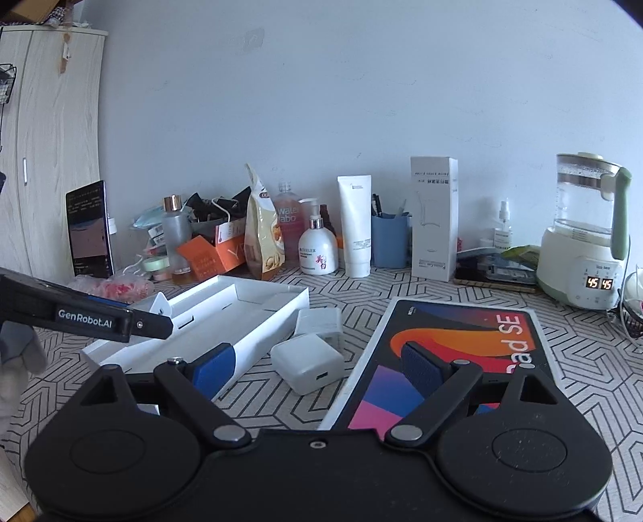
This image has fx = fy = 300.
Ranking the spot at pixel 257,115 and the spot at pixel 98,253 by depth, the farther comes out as the spot at pixel 257,115.
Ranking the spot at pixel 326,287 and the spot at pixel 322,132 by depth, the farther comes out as the spot at pixel 322,132.
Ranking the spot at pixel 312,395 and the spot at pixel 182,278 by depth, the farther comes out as the spot at pixel 182,278.
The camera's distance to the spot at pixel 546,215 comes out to 46.5 centimetres.
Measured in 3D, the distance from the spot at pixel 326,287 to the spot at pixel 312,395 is 26.7 centimetres.
